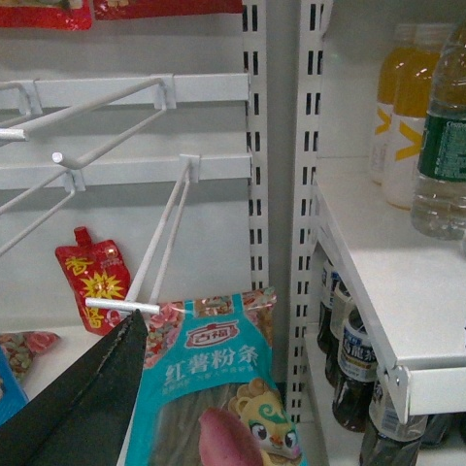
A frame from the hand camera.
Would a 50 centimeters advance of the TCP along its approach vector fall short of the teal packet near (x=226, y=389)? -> no
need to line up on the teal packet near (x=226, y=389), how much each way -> 6.0 centimeters left and 31.0 centimeters down to line up with the teal packet near (x=226, y=389).
